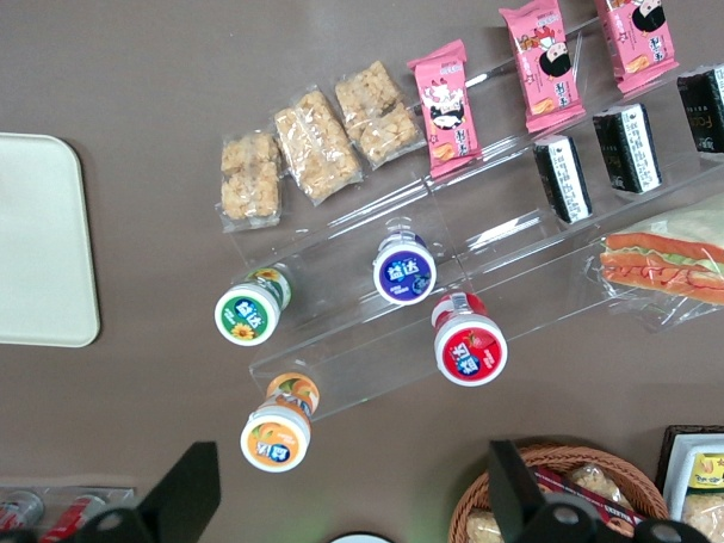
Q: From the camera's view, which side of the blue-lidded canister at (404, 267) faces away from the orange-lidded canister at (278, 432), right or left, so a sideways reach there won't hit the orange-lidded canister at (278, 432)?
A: Right.
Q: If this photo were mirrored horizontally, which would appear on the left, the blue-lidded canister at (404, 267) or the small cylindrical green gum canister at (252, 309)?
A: The blue-lidded canister.
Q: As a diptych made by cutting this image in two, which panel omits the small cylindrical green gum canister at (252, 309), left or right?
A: Right.
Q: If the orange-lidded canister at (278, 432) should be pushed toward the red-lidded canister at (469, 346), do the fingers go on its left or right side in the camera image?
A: Left.
